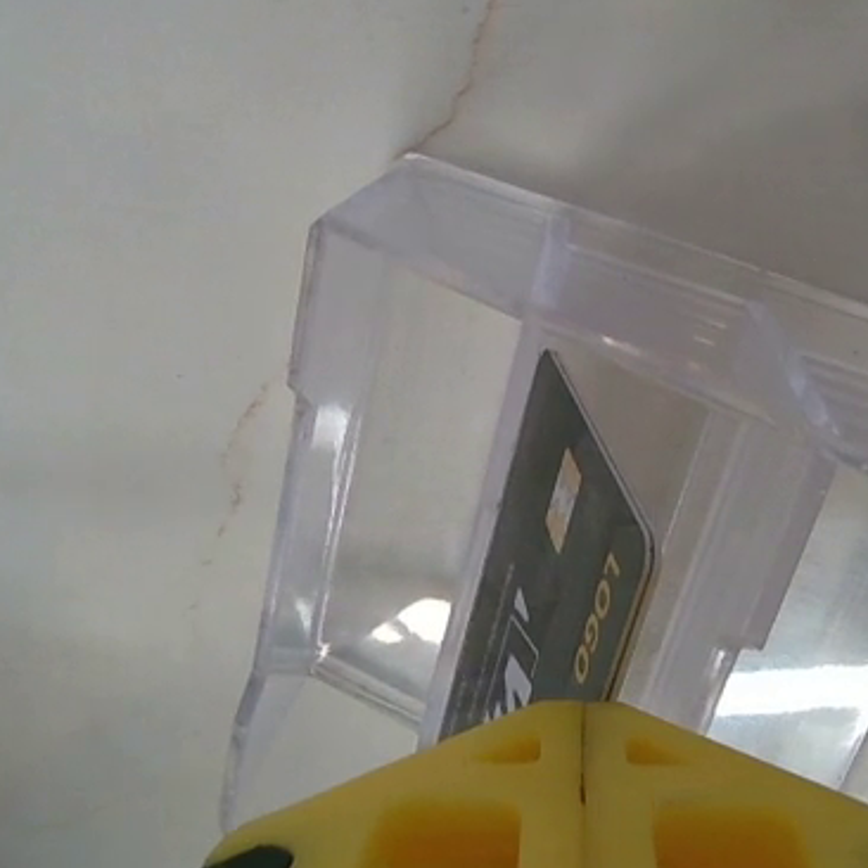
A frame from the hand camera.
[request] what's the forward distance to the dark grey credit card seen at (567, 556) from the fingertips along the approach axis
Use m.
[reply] Approx. 0.034m.
